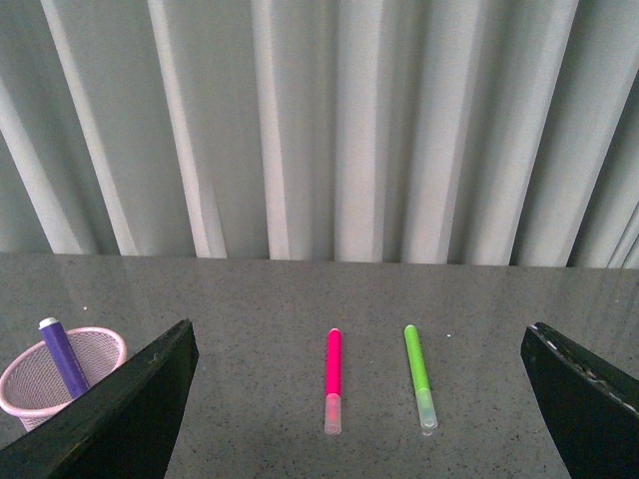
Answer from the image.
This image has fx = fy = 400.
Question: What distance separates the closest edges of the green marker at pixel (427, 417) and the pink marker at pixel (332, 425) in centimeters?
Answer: 8 cm

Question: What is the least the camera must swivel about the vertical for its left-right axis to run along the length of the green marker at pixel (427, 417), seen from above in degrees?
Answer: 87 degrees

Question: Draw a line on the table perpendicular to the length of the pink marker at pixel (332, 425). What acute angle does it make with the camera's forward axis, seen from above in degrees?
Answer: 87 degrees

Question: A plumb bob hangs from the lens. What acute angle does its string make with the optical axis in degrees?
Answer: 62 degrees

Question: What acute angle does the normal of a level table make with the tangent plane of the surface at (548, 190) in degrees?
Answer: 4 degrees

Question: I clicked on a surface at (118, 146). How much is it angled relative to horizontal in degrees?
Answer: 84 degrees

